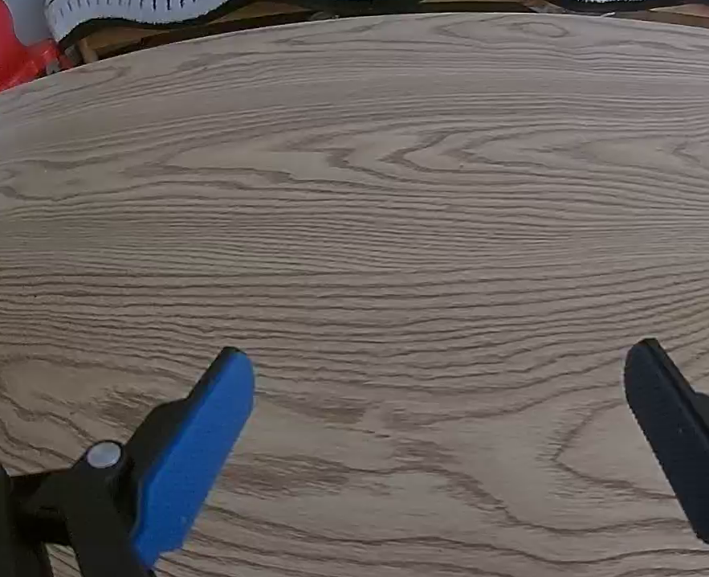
> Say the depth of the surface at (37, 66).
931 millimetres
> Estimate the distance between the camera and the surface at (309, 555).
173 millimetres
> Tell which is farther away: the surface at (539, 455) or the surface at (82, 108).
The surface at (82, 108)
> farther from camera: the surface at (484, 239) or the surface at (311, 2)?
The surface at (311, 2)
> 100 millimetres — is the surface at (466, 527) closer than that to the camera?
No
> Measure the surface at (311, 2) to the surface at (37, 66), straight line.
720 millimetres
> Distance between the surface at (82, 108) and the surface at (309, 555) please
438 millimetres
